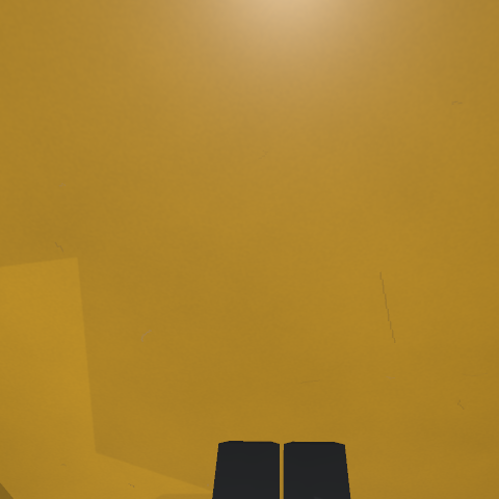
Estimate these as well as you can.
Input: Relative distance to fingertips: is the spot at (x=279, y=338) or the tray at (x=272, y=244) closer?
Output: spot at (x=279, y=338)
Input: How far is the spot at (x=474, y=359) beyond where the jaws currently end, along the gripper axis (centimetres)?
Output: 1.5
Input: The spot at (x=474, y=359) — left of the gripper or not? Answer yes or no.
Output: No
